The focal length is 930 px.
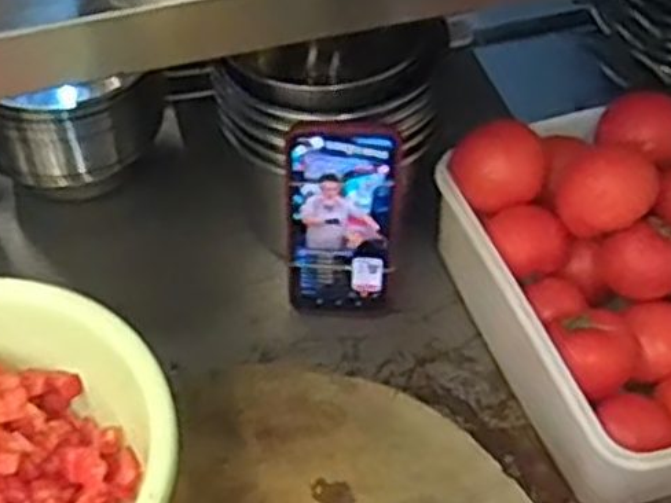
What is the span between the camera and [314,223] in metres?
0.682

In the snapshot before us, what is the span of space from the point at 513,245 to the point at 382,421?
175 millimetres

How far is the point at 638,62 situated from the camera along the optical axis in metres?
0.816

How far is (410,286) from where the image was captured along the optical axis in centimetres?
74.6

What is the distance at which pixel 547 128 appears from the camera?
29.46 inches

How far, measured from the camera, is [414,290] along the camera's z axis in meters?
0.745

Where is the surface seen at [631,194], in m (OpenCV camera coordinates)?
(0.197, -0.036, 0.650)

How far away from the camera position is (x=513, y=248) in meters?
0.673

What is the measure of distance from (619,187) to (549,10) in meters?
0.253

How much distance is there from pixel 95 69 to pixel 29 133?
0.074m

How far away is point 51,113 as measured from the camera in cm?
74.0

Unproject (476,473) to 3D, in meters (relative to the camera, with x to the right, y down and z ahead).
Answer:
(0.084, 0.133, 0.553)

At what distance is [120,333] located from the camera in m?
0.517

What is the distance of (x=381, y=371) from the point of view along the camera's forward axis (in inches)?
27.70

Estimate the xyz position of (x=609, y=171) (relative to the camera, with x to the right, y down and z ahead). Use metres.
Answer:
(0.183, -0.051, 0.654)
